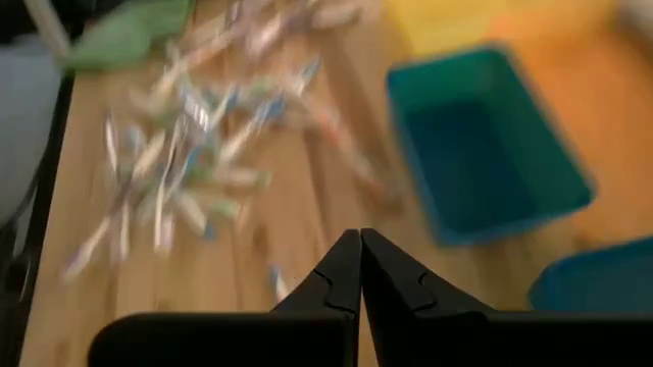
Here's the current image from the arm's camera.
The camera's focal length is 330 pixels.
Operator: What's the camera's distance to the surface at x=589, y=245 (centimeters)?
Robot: about 29.7 centimeters
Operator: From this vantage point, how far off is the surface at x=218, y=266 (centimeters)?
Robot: about 32.9 centimeters
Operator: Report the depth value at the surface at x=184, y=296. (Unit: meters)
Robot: about 0.321 meters
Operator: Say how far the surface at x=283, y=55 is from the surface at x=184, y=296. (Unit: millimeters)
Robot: about 320 millimeters
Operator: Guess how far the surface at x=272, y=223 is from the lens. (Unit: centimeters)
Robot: about 34.3 centimeters
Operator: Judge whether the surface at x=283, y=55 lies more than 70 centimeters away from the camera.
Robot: no
